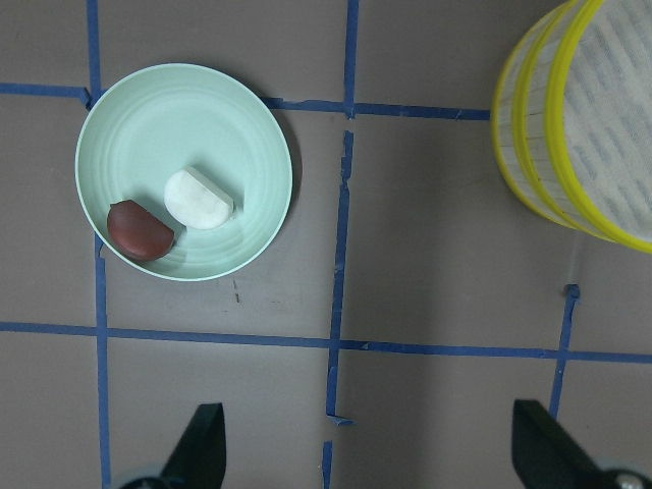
Operator: The plate @ (182, 113) — depth (inches)? Roughly is fine. Tell me briefly.
Robot: Looks like 18 inches.
Operator: For point (420, 364) and point (559, 207), how much farther from the camera is the first (inches)? Roughly is fine. Tell me briefly.
Robot: by 5 inches
Operator: Can you measure the plate @ (182, 113) to point (559, 207) (inches)? Roughly is fine. Tell me briefly.
Robot: Around 13 inches, point to point.
Operator: What's the z-distance of point (547, 316) from the camera (inches)? Roughly is fine. Tell me briefly.
Robot: The camera is 19 inches from point (547, 316).
Operator: At what distance from the camera does point (297, 285) appear (inches)? Roughly is fine. Tell me briefly.
Robot: It's about 19 inches away.
Operator: Can you estimate how far point (297, 285) is from point (110, 437) (inches)? Roughly is fine. Tell me briefly.
Robot: My estimate is 10 inches.
Operator: Between point (630, 417) and point (176, 350), how far is it (inches)? Roughly is fine. Tell me briefly.
Robot: Close to 19 inches.
Operator: What's the distance between point (547, 316) and point (420, 364) (inches)? Roughly is fine. Tell me briefly.
Robot: Just about 6 inches.
